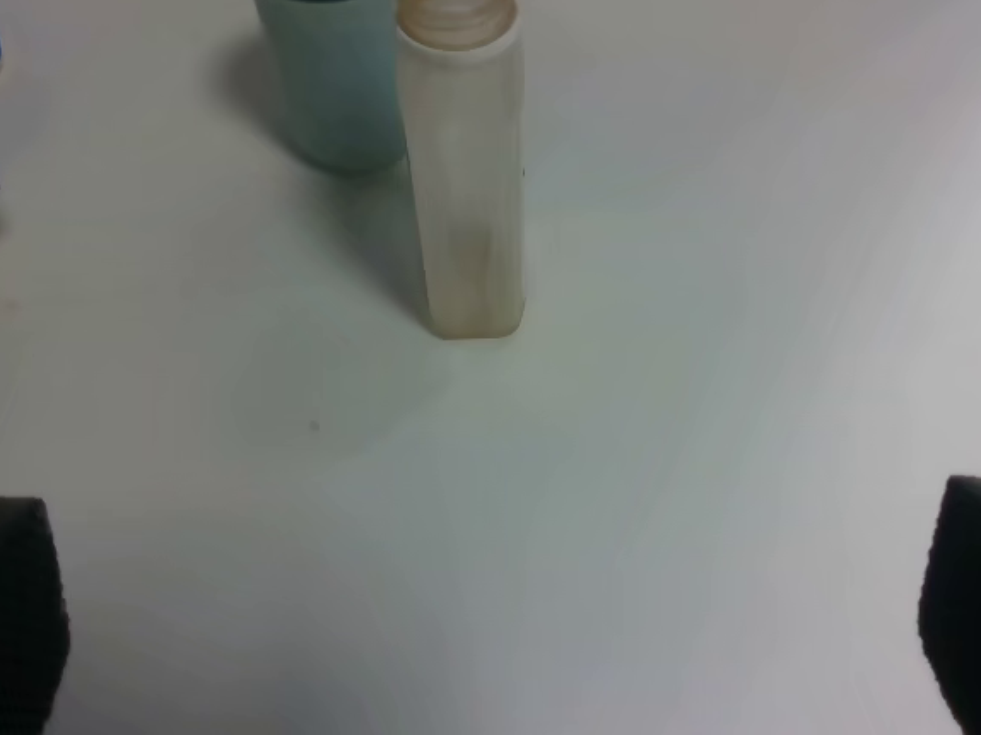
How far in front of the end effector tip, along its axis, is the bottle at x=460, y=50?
approx. 0.215m
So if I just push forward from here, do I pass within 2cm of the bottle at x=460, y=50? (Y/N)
N
